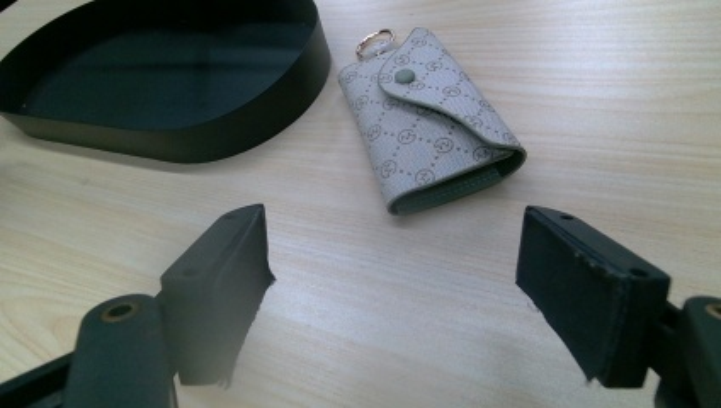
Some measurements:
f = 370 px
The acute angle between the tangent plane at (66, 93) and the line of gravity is 89 degrees.
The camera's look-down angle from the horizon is 54 degrees.
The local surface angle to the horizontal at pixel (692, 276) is 0 degrees.
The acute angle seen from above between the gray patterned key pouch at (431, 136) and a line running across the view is 74 degrees.
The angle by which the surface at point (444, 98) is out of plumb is 80 degrees.
